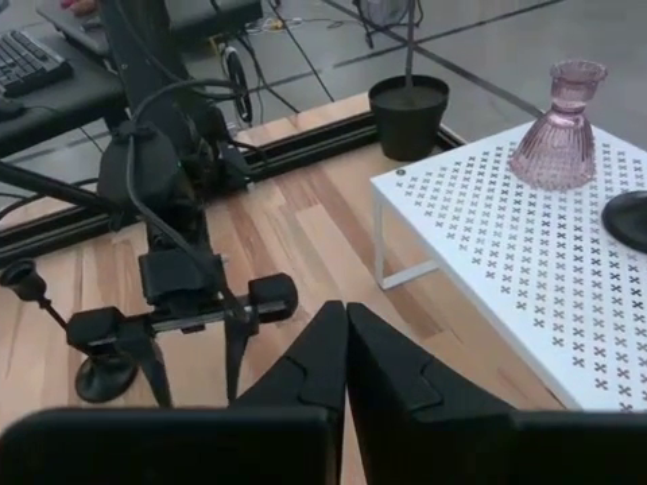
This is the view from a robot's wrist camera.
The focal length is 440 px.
Prompt: Roughly how far is the spot at (427, 457) from the spot at (573, 30) in the actual scene?
a. 162 inches
b. 77 inches
Response: a.

Prompt: Roughly how far is the spot at (411, 376) from the spot at (345, 453) in the actual scene?
a. 47 inches
b. 26 inches
c. 86 inches
d. 14 inches
Response: d.

Prompt: Roughly how far is the spot at (588, 80) from the spot at (72, 66) in the actual scene?
a. 225 inches
b. 43 inches
c. 130 inches
d. 74 inches
Response: b.

Prompt: What is the distance between the camera and the spot at (379, 350)?
a. 4 inches
b. 6 inches
c. 3 inches
d. 2 inches
Response: c.

Prompt: Which one is farther, camera-wise: the spot at (345, 453) or the spot at (411, 376)?
a. the spot at (411, 376)
b. the spot at (345, 453)
Response: b.

Prompt: Tell me the distance from the viewpoint to the spot at (72, 66).
a. 87 inches
b. 191 inches
c. 18 inches
d. 40 inches
Response: d.

Prompt: Need the camera-distance difference: the spot at (588, 80) minus the spot at (427, 457).
a. 11 inches
b. 7 inches
Response: a.

Prompt: Estimate the distance from the camera to the spot at (573, 30).
a. 543 inches
b. 267 inches
c. 132 inches
Response: c.

